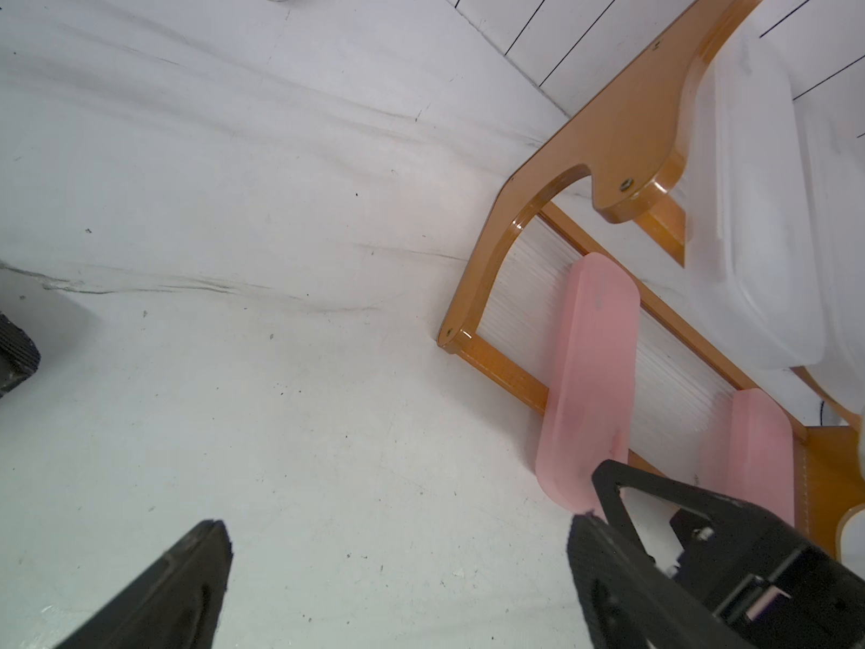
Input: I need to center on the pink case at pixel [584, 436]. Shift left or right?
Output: It's right for the pink case at pixel [584, 436].
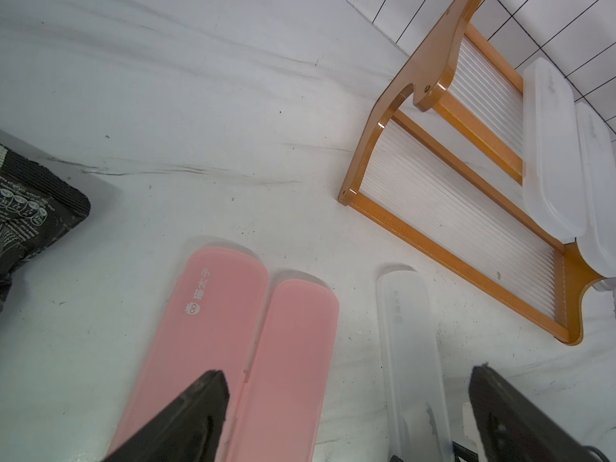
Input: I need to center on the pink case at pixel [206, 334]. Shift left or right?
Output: It's left for the pink case at pixel [206, 334].
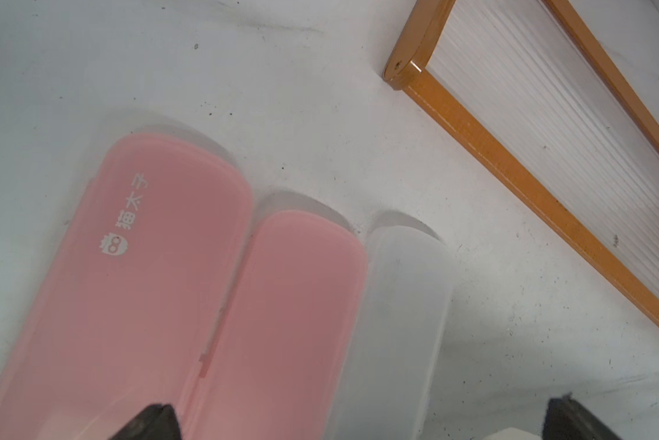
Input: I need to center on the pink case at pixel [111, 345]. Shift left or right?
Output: It's left for the pink case at pixel [111, 345].
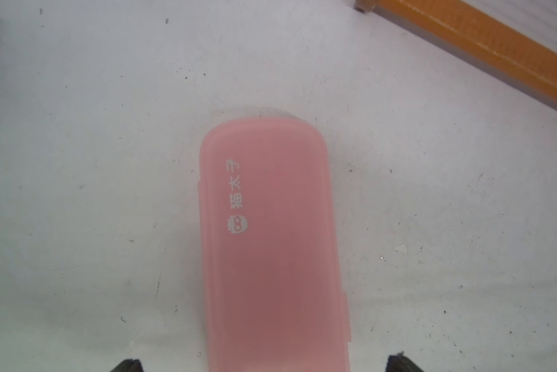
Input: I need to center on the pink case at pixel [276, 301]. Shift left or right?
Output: It's right for the pink case at pixel [276, 301].
